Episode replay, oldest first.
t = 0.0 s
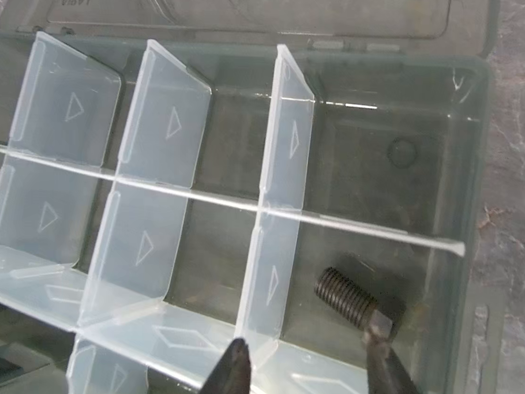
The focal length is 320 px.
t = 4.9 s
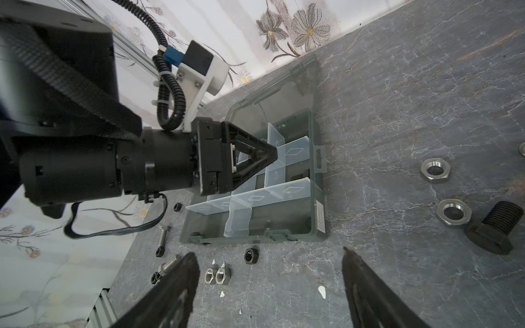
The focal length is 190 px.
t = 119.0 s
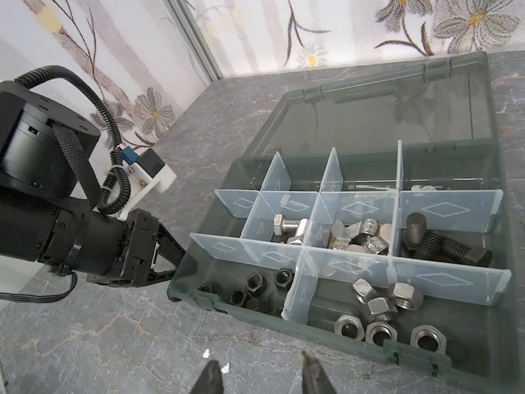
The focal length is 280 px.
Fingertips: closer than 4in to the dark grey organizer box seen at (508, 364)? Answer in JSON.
{"value": false}
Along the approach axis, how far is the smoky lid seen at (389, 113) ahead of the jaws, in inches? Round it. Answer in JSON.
{"value_in": 14}
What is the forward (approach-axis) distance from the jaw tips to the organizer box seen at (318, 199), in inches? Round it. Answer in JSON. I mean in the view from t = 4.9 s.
{"value_in": 5}
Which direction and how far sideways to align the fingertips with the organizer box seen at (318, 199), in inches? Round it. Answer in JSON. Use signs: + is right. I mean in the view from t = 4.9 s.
{"right_in": 3}
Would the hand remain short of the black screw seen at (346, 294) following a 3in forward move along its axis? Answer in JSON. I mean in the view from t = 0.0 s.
{"value": false}
